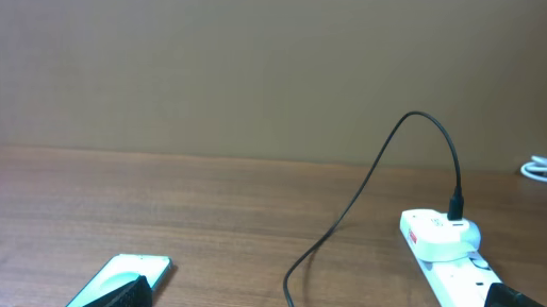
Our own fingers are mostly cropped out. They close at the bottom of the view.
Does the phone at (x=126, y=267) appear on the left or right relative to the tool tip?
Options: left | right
left
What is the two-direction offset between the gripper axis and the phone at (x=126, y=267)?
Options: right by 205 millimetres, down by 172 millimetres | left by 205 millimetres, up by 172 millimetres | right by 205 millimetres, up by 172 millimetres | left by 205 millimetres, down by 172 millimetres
left by 205 millimetres, down by 172 millimetres
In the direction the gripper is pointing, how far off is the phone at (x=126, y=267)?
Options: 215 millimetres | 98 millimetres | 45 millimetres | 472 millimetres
215 millimetres
